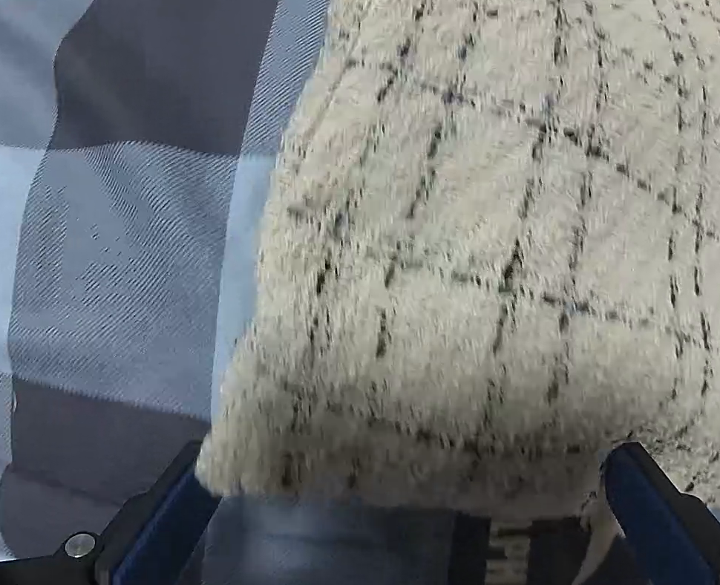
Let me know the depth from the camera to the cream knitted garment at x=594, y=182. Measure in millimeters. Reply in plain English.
The cream knitted garment at x=594, y=182 has a depth from the camera of 96 millimeters.

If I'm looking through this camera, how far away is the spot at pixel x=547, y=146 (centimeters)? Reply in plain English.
The distance from the camera to the spot at pixel x=547, y=146 is 9.6 centimeters.

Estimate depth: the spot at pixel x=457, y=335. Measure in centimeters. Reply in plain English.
The depth of the spot at pixel x=457, y=335 is 8.7 centimeters.

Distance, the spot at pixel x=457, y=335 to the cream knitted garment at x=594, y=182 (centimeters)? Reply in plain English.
The real-world distance between the spot at pixel x=457, y=335 and the cream knitted garment at x=594, y=182 is approximately 5.1 centimeters.

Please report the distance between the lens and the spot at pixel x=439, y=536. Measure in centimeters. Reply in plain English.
The range from the camera to the spot at pixel x=439, y=536 is 9.8 centimeters.

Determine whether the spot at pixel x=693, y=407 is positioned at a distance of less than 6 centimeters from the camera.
No.

